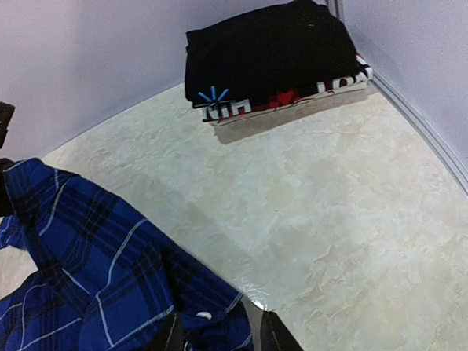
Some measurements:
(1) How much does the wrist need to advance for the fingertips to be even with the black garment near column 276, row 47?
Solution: 32.9 centimeters
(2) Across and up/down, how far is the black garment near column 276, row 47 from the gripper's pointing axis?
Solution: right: 8.4 centimeters, up: 12.6 centimeters
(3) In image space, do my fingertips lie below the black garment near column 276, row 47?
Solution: yes
